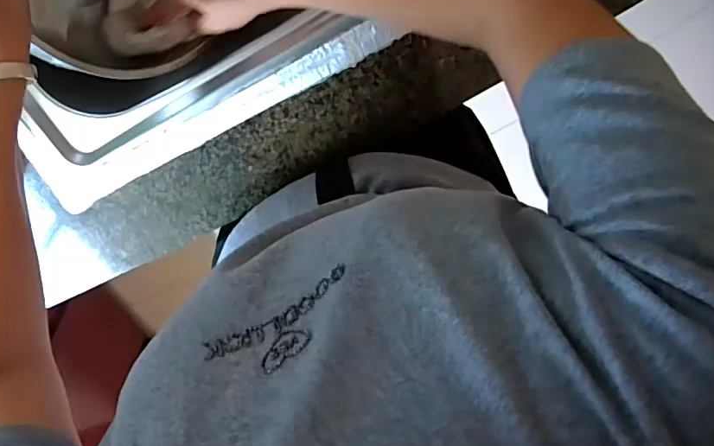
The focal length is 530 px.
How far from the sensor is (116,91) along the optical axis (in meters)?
0.450

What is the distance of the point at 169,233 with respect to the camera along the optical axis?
1.760 ft

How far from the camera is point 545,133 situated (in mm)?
248

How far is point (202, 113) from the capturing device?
468 millimetres

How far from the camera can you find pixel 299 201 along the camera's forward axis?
0.457 metres

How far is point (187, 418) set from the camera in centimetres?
23.4

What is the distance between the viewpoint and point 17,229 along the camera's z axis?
300 millimetres

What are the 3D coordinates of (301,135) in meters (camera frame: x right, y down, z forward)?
(-0.052, -0.082, 0.495)

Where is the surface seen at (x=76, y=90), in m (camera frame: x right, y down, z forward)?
(-0.264, -0.127, 0.441)

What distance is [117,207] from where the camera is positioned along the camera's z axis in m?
0.513

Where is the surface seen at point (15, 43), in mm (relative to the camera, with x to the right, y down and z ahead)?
(-224, -122, 287)

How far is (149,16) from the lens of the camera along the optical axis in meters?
0.471
